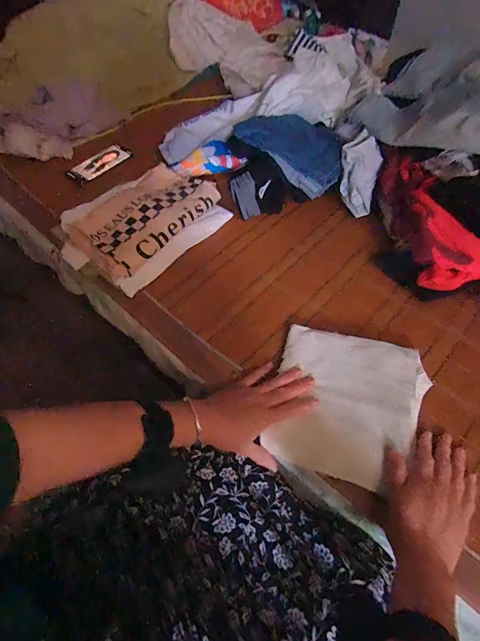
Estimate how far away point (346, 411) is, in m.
0.484
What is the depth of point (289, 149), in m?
0.699
